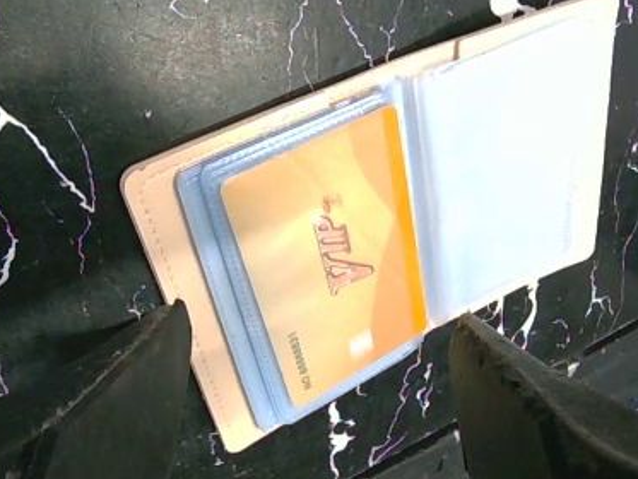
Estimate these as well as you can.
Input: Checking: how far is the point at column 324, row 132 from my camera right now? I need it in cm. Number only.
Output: 17.5
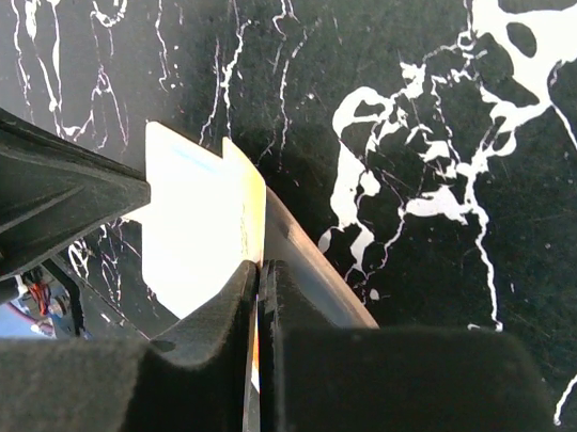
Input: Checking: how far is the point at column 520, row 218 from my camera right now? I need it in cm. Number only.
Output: 11.7
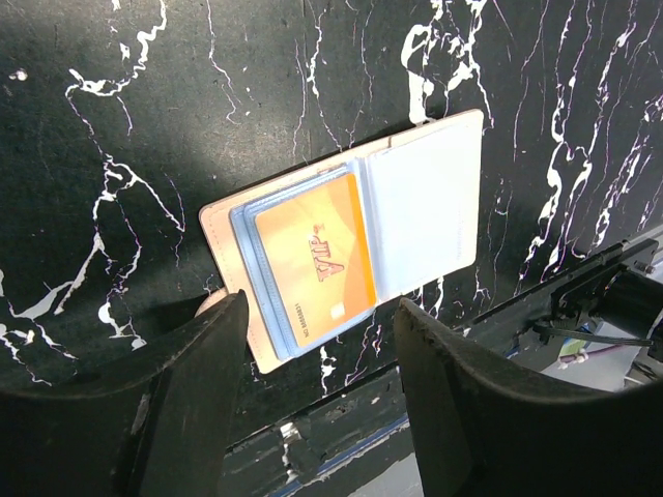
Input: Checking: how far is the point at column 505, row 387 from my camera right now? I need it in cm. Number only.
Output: 6.7
